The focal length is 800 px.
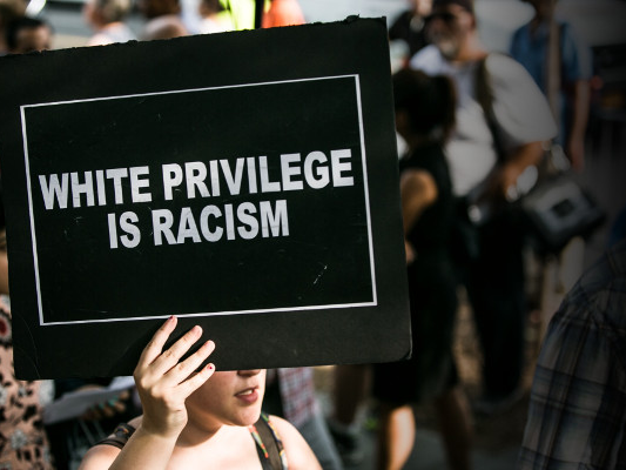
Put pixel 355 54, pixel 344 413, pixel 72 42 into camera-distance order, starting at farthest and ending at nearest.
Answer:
pixel 72 42
pixel 344 413
pixel 355 54

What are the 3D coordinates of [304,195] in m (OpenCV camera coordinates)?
(-0.02, -0.07, 1.45)

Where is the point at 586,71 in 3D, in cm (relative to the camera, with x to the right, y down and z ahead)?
(169, -101, 492)

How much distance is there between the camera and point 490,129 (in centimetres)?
470

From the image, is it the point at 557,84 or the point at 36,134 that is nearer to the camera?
the point at 36,134

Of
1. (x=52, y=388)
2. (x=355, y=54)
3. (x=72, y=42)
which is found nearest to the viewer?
(x=355, y=54)

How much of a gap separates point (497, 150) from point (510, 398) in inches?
61.3

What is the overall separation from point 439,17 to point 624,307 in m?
3.61

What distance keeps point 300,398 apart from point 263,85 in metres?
1.72

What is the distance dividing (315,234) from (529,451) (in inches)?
26.8

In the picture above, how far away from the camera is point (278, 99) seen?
56.9 inches

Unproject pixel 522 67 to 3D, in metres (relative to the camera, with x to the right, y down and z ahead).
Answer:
(1.27, -1.02, 4.85)

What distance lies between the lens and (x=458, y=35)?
4878 mm

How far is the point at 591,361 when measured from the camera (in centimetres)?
158

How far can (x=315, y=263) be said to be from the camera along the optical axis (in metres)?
1.45

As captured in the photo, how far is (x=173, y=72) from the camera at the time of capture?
1.46 metres

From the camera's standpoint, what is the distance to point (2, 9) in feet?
16.8

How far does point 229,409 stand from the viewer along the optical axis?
5.22 feet

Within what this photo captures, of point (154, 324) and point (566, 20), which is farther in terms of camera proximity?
point (566, 20)

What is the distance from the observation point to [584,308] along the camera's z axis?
1609mm

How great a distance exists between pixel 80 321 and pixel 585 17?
4500 millimetres

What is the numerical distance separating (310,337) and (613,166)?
18.1 feet

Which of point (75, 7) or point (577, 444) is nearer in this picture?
point (577, 444)
